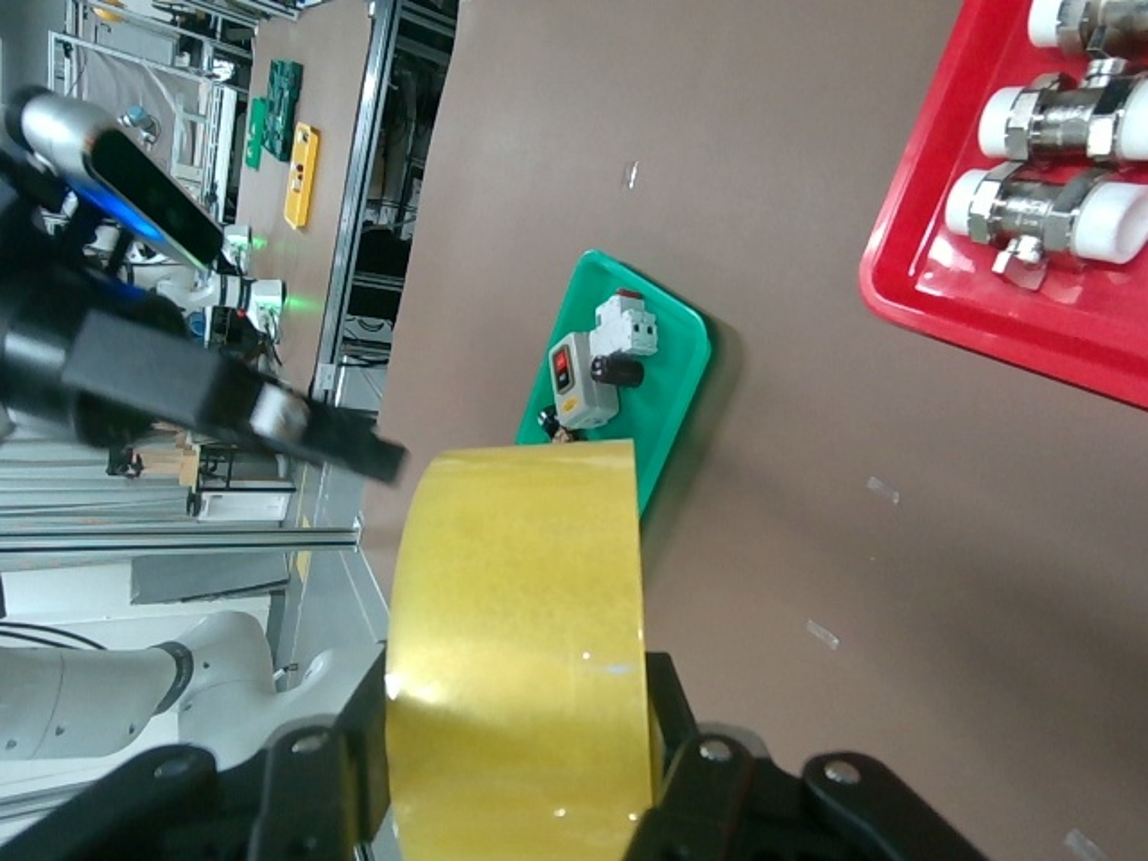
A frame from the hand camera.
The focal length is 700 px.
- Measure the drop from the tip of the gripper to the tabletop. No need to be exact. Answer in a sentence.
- The tips are 388 mm up.
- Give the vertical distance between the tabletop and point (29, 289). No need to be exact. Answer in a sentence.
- It's 503 mm up.
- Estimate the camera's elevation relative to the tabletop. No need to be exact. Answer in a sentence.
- The camera is at 473 mm.
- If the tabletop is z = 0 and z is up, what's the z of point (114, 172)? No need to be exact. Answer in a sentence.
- It's 481 mm up.
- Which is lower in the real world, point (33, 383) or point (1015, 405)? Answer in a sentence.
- Point (1015, 405) is lower.
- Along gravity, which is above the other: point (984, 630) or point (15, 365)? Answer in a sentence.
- It's point (15, 365).
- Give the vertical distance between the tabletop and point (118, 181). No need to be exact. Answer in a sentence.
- It's 479 mm up.
